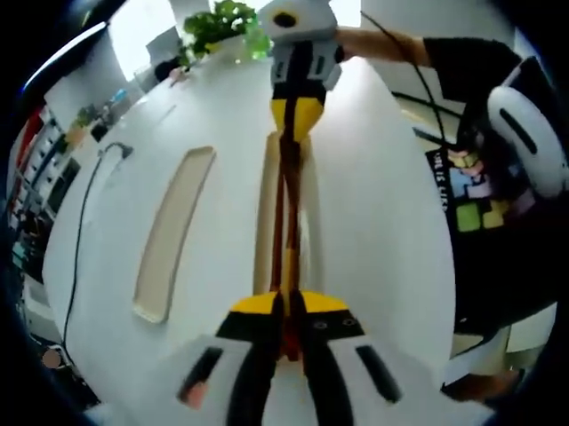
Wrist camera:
camera distance difference the white table at pixel <382, 222> vs the spot at <416, 327>	0.056 m
3D distance between the white table at pixel <382, 222> and the spot at <416, 327>	0.108 m
camera-nearest of the spot at <288, 365> and the spot at <311, 123>	the spot at <288, 365>
the spot at <424, 113> depth (from camera)	1.587 m
d(the spot at <393, 305>, the spot at <288, 365>)	0.099 m
